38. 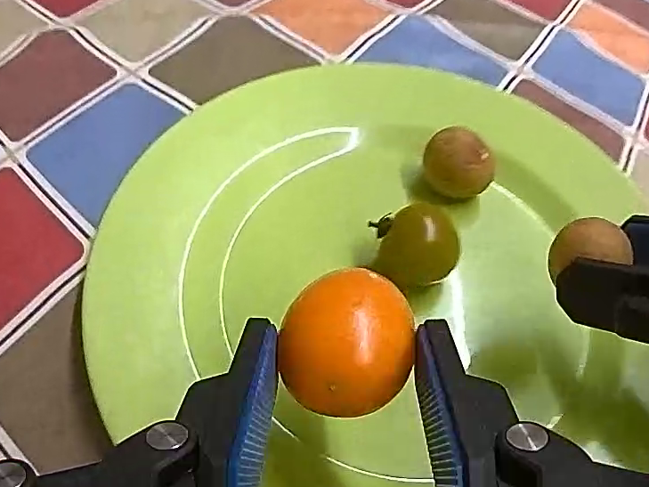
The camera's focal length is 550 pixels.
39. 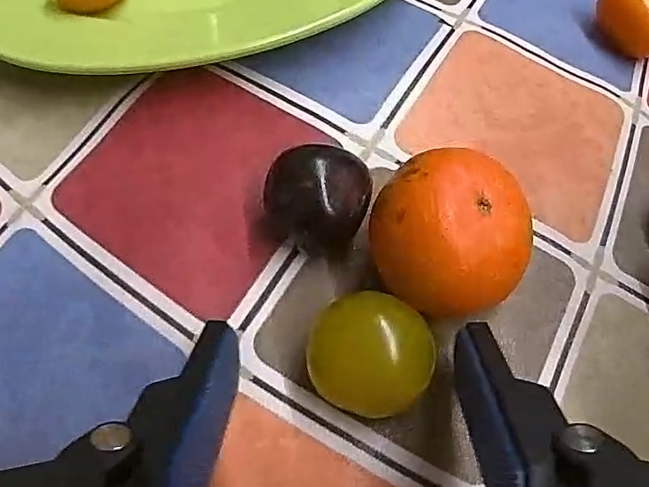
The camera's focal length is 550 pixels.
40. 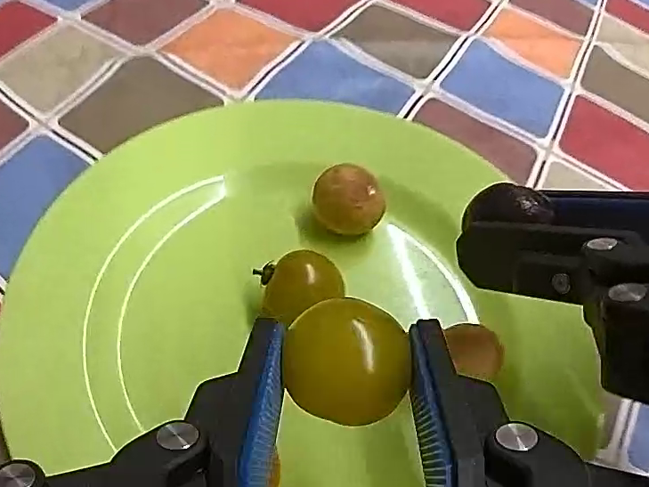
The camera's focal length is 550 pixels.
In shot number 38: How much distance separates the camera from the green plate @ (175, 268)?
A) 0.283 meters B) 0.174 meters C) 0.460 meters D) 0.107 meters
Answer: B) 0.174 meters
